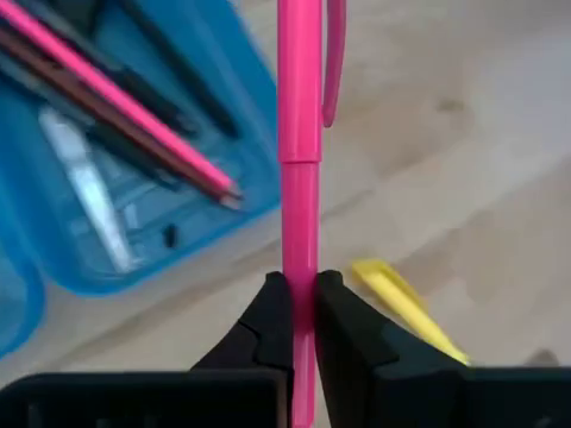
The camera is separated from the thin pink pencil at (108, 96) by 20.1 cm.
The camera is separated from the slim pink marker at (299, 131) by 10.1 cm.
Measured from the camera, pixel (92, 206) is 19.9 cm away.
